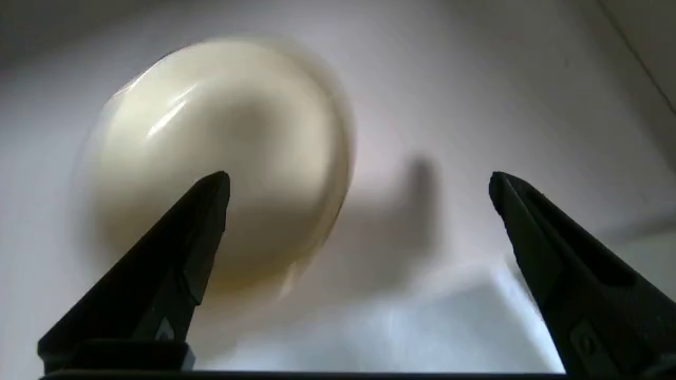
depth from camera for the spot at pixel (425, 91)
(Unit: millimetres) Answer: 210
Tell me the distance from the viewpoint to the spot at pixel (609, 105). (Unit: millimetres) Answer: 180
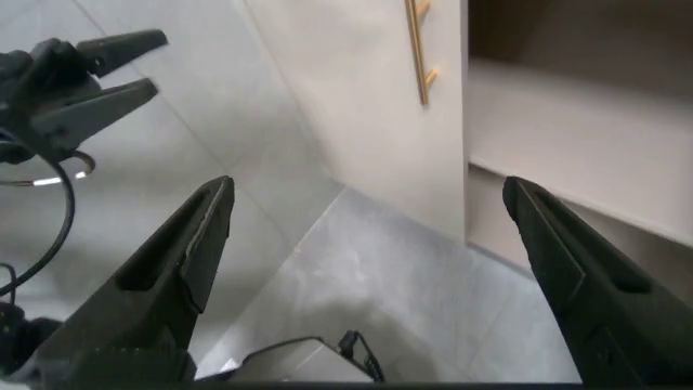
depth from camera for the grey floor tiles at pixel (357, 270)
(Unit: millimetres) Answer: 984
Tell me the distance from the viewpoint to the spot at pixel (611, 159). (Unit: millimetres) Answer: 534
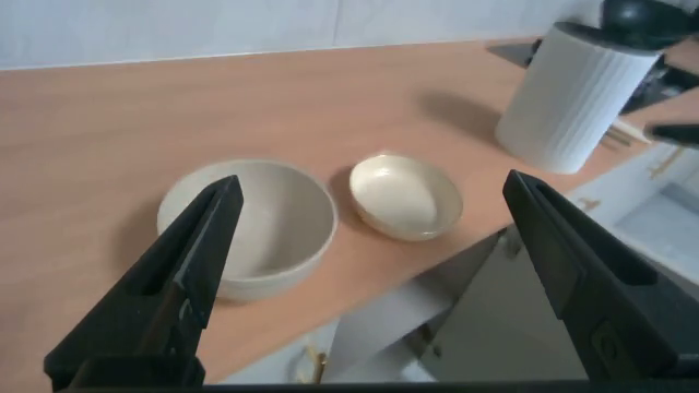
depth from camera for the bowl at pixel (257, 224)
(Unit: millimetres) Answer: 367
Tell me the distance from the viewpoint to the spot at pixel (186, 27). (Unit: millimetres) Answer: 599
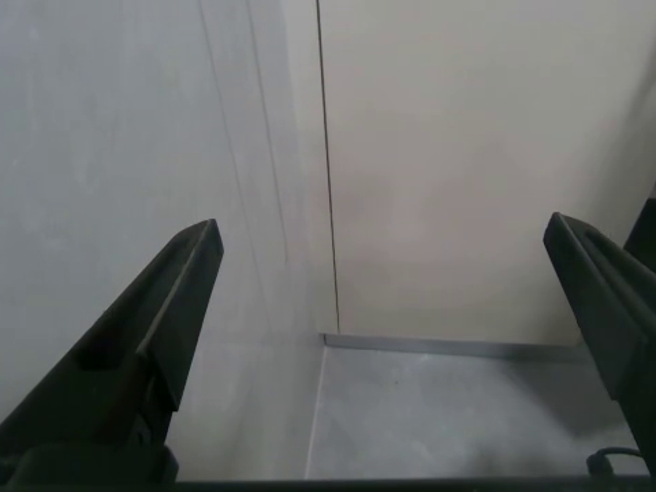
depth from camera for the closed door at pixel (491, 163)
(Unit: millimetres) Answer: 520
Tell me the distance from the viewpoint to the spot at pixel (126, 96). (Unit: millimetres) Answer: 188
